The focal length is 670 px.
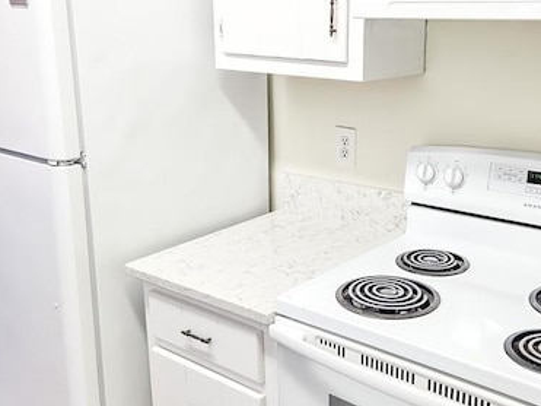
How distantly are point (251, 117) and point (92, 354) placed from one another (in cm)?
85

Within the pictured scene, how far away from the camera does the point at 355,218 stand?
207 centimetres

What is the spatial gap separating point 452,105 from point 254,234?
27.3 inches

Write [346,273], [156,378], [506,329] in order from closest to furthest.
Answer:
[506,329]
[346,273]
[156,378]

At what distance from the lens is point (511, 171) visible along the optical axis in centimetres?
164

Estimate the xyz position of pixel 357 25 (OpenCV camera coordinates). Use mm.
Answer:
(210, -425, 1585)

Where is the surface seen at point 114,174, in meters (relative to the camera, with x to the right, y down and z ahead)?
(-0.41, -0.08, 1.84)

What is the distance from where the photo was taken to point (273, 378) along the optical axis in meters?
1.59

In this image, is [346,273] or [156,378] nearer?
[346,273]

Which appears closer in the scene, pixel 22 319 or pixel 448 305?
pixel 448 305

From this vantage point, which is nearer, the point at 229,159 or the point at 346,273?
the point at 346,273

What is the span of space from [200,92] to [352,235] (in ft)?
2.02

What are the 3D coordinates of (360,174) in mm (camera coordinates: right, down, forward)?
(279, -88, 2053)

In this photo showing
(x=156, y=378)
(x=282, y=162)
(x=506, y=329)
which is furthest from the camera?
(x=282, y=162)

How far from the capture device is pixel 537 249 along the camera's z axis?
1.62 meters

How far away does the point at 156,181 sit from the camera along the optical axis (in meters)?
1.95

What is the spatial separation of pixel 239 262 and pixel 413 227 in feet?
1.59

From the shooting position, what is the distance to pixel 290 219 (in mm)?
2158

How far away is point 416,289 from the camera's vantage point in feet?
4.88

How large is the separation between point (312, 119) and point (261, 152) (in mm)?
216

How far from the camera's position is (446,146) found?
1.78 metres

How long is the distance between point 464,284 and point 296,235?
1.98 feet

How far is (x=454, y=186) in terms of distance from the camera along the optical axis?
1.73 metres
